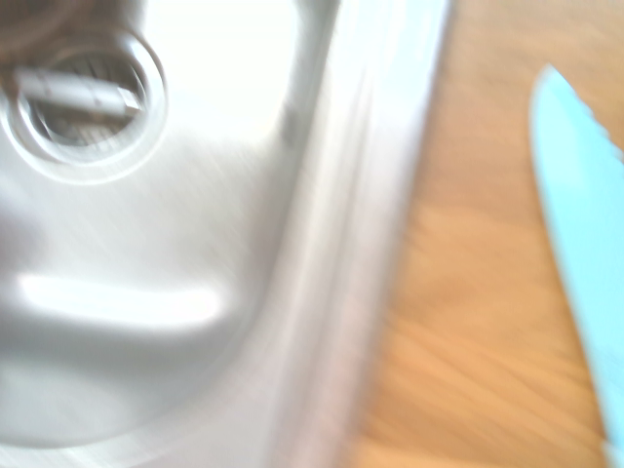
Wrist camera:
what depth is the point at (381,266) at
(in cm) ~22.3 cm
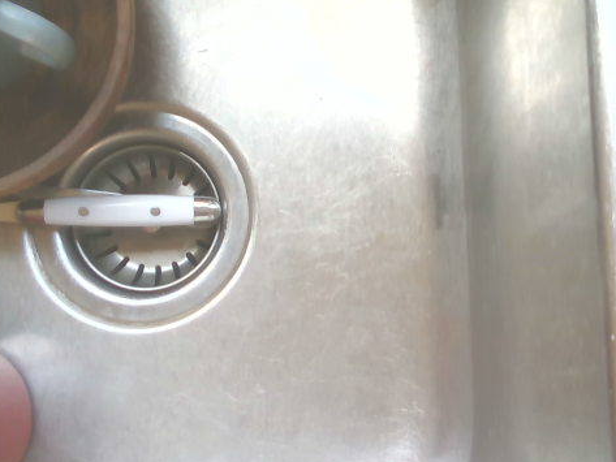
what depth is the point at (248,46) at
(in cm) ~41.1 cm
